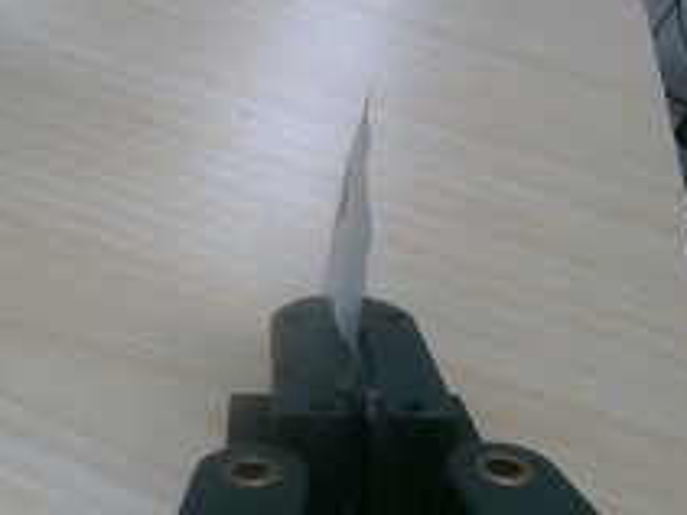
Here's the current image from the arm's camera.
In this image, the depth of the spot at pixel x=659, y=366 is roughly 202mm.
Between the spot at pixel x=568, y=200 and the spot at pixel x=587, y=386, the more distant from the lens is the spot at pixel x=568, y=200.
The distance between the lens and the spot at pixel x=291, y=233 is 202mm.
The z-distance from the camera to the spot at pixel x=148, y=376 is 157mm.
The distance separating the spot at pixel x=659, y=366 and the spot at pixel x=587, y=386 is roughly 26mm.
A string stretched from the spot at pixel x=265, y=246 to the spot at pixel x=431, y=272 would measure 48mm.
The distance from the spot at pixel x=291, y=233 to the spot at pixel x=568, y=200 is 100mm.
